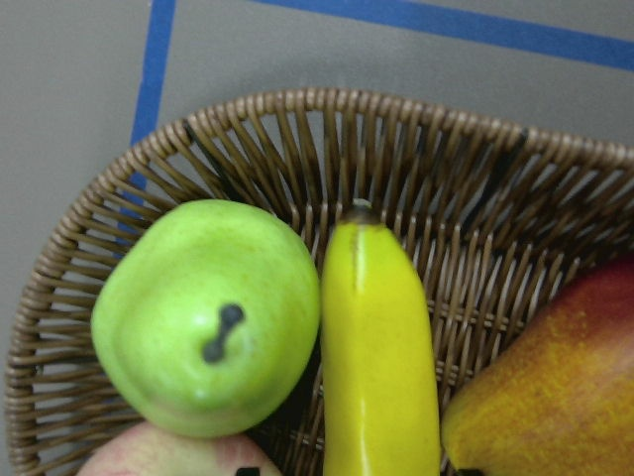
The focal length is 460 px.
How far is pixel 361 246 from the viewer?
0.144 m

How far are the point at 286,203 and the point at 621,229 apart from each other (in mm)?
117

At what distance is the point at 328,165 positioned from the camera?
16.6 cm

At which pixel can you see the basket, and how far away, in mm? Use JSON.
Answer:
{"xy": [395, 140], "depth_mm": 155}

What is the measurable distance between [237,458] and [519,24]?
0.183 meters

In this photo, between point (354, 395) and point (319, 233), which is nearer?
point (354, 395)

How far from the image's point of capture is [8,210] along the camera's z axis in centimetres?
20.6

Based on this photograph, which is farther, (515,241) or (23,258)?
(23,258)

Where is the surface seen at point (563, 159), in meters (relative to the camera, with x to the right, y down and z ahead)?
(0.071, -0.022, 0.131)

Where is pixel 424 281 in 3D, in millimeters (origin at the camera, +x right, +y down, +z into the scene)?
(41, 17, 175)

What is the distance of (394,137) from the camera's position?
14.8cm

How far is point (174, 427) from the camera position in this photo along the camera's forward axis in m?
0.134

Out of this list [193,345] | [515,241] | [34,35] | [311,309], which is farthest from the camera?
[34,35]

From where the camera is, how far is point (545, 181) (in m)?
0.146

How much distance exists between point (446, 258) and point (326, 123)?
0.069m

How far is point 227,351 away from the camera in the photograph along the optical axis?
12.5 centimetres

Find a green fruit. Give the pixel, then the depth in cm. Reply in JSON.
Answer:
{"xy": [202, 316], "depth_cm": 12.4}

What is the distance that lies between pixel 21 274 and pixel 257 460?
0.466ft

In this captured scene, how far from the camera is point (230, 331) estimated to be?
0.125 meters
